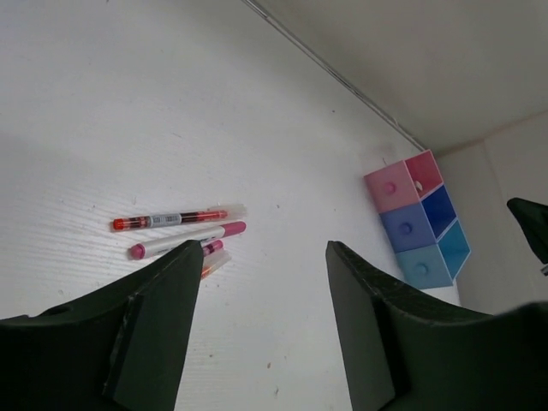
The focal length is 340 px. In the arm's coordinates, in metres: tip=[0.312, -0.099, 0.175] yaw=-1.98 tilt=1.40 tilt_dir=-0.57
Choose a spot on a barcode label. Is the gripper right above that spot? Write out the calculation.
Barcode label: pixel (164, 220)
Where the gripper would land: (123, 299)
Offset right in the image ≈ 0.020 m
Offset up in the image ≈ 0.071 m
Image right, in the arm's axes = (cos(yaw), sin(yaw)) = (cos(-1.98), sin(-1.98)) = (-0.398, -0.917)
Image up, in the arm's axes = (-sin(yaw), cos(yaw)) = (0.917, -0.398)
Move = offset right · image right + offset up · image up = 0.020 · (-0.398, -0.917) + 0.071 · (0.917, -0.398) = (0.057, -0.047) m
Target = tip + move = (0.312, -0.099) + (0.057, -0.047) = (0.369, -0.146) m
Distance to move = √(0.057² + (-0.047)²) = 0.074 m
Lined up (within 0.02 m)? 0.074 ≥ 0.02, so no
